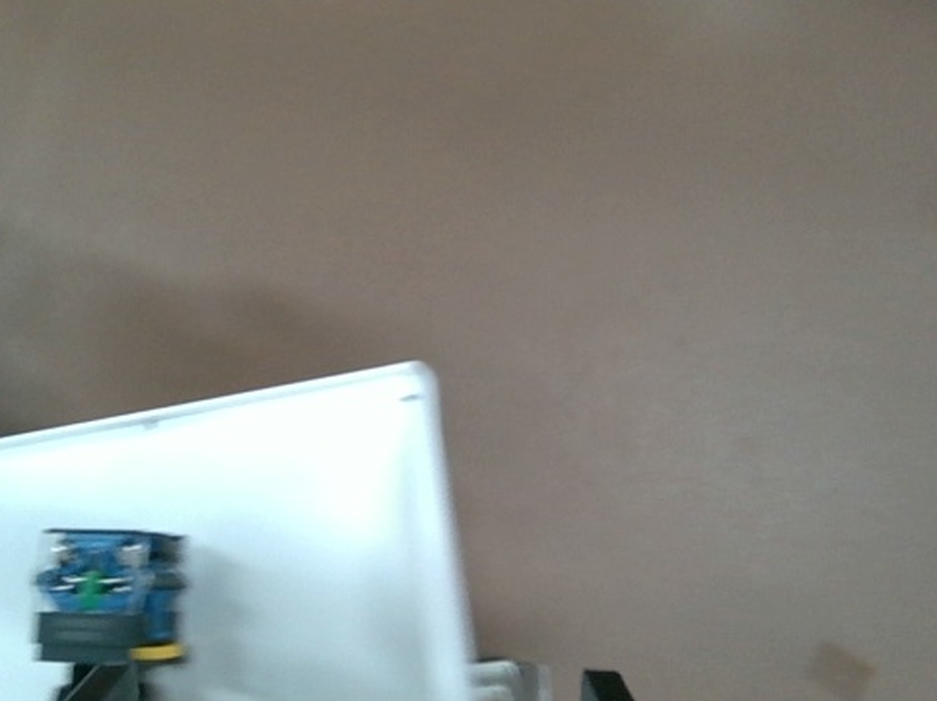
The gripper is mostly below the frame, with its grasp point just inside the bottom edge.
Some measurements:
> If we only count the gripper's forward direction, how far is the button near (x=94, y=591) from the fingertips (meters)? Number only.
0.067
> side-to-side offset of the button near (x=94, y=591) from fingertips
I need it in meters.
left: 0.087
